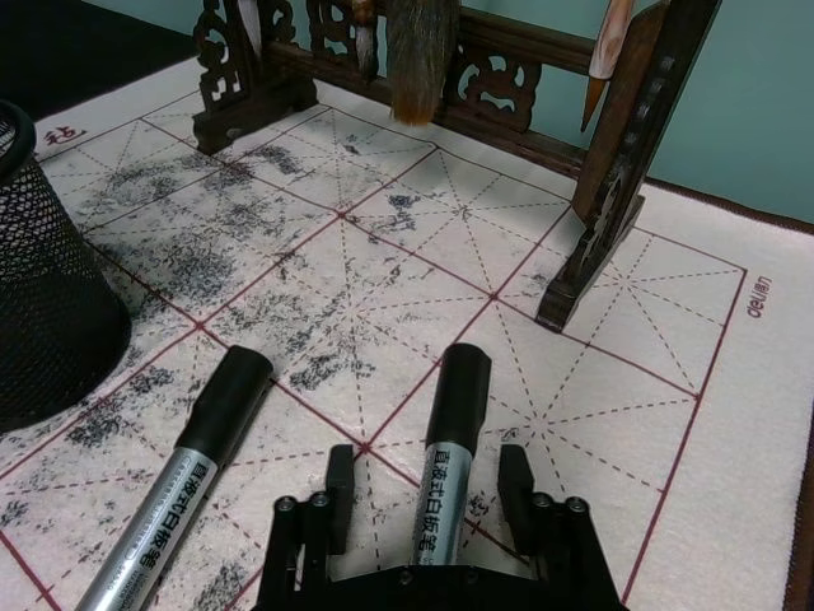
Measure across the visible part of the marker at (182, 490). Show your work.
True size ≈ 1.7 cm
Edge pixels: (158, 476), (201, 501)
Size in pixels = √((201 - 158)² + (501 - 476)²) = 50 px
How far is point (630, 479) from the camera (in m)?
0.187
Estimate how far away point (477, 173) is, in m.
0.325
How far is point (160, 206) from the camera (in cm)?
29.4
